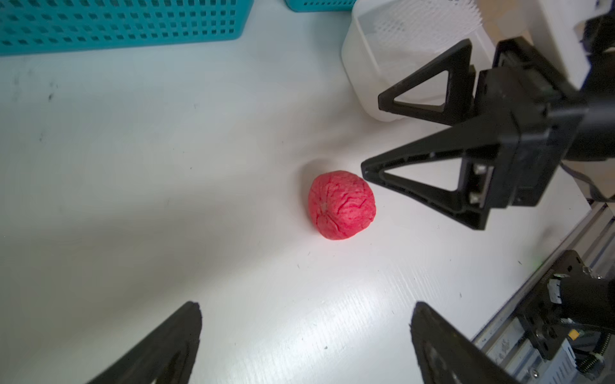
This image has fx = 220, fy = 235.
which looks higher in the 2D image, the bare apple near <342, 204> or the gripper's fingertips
The bare apple near <342, 204> is higher in the 2D image.
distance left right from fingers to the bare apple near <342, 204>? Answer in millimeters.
My estimate is 37 mm to the right.
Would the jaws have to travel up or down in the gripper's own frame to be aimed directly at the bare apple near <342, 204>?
Shift down.
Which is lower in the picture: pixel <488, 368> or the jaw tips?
Pixel <488, 368> is lower in the picture.
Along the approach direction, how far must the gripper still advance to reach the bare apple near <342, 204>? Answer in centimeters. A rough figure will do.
That'd be 13 cm.
